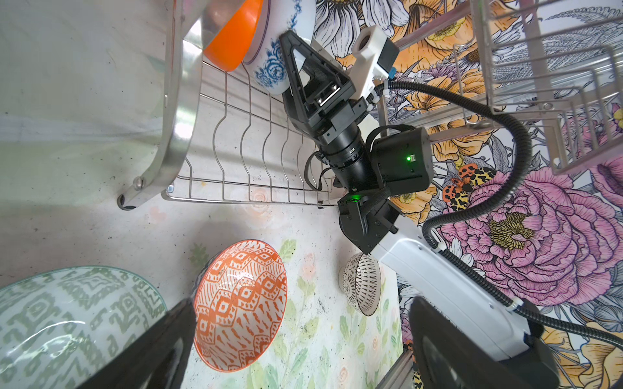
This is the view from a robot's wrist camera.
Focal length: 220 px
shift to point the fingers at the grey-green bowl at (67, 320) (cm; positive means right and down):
(-18, +7)
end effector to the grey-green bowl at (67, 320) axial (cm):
5
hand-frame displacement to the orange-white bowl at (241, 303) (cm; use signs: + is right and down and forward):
(-8, +16, +12)
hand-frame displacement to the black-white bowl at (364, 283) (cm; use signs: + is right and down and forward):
(+14, +30, +28)
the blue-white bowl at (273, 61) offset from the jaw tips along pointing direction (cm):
20
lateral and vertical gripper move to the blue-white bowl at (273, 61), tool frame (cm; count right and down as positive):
(-3, -10)
